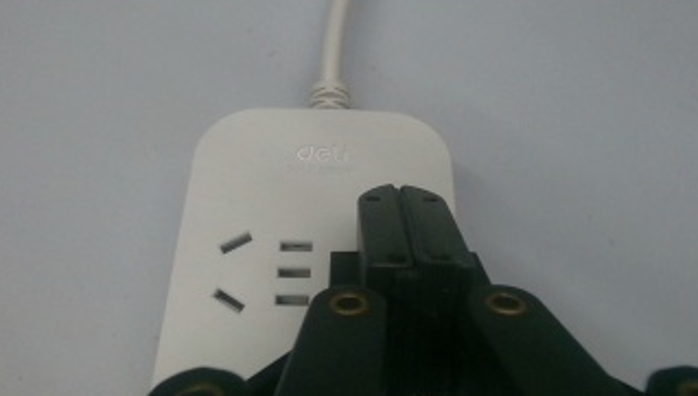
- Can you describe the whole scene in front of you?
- A white power strip marked "deli" lies on a plain, pale grey surface, with its white cord running up out of the top of the view. My black gripper reaches in from the bottom and hides part of the strip. Some of the socket slots are visible to the left of my fingers.
- Which is further into the scene, the point at x=569, y=307 or the strip at x=254, y=187?
- the point at x=569, y=307
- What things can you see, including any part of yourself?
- White power strip, its cord, black gripper
- Estimate the true distance between the strip at x=254, y=187 and the point at x=436, y=383. [m] Round it.
- 0.06 m
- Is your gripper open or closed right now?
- Closed, fingertips together
- What's the z-distance of the point at x=217, y=117 from the camera (m)? Round it.
- 0.16 m
